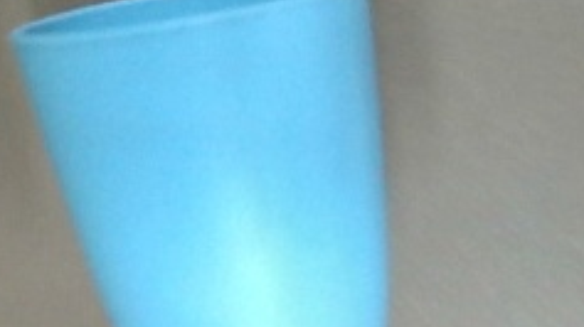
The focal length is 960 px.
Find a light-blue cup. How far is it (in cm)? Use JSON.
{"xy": [210, 124], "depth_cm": 19.4}
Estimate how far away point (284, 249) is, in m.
0.208
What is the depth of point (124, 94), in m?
0.191
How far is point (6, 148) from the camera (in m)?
0.257
